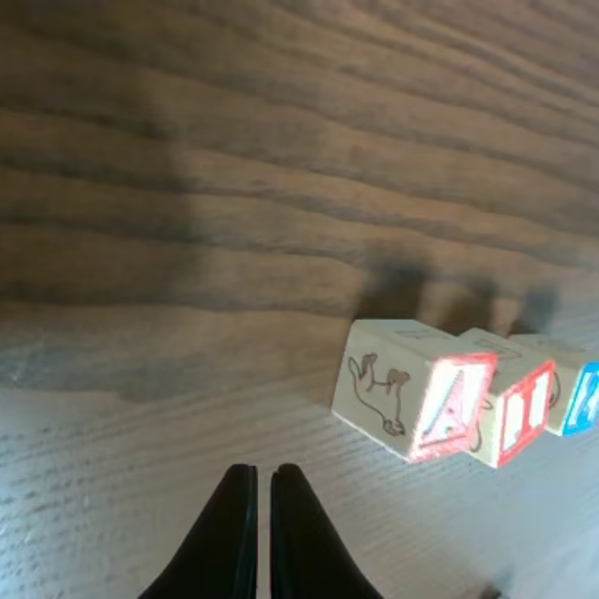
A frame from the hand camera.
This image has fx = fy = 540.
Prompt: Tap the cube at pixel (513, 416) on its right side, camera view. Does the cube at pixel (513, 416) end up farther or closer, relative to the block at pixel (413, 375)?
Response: Closer.

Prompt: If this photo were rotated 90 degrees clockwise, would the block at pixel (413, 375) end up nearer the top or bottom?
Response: Bottom.

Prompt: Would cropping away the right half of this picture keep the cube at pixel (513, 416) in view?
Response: No.

